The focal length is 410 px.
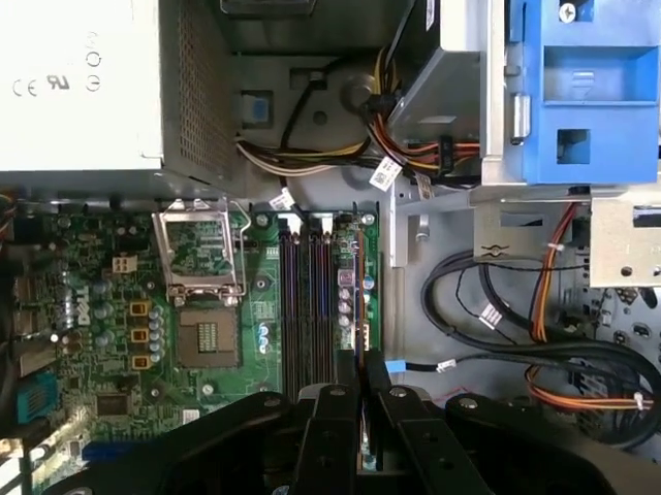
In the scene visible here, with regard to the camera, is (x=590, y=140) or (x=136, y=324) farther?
(x=136, y=324)

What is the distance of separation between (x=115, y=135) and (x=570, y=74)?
150 millimetres

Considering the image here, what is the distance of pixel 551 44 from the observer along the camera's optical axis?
0.125 meters

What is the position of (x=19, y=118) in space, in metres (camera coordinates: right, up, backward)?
(-0.101, 0.044, -0.131)

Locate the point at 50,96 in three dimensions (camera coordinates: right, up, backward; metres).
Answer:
(-0.091, 0.051, -0.131)

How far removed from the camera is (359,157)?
0.277 metres

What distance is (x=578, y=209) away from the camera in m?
0.250

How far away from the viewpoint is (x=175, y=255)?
27.0 centimetres

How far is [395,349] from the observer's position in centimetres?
30.1

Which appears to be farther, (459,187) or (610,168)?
(459,187)

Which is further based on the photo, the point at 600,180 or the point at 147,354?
the point at 147,354

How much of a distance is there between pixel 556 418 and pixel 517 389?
3.2cm

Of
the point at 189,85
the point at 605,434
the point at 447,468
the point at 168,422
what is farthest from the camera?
the point at 168,422

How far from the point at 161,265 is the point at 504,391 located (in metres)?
0.265

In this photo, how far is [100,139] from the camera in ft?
0.433

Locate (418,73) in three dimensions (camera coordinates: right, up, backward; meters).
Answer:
(0.036, 0.073, -0.166)

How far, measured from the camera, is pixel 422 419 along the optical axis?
10.1cm

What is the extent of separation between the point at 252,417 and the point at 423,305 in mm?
210

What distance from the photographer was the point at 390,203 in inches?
11.42

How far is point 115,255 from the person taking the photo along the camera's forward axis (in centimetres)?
27.5

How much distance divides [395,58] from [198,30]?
99mm

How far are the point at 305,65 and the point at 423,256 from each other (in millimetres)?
159

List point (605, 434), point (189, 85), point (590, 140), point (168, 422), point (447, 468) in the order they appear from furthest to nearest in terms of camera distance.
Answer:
point (168, 422) > point (605, 434) > point (189, 85) > point (590, 140) > point (447, 468)
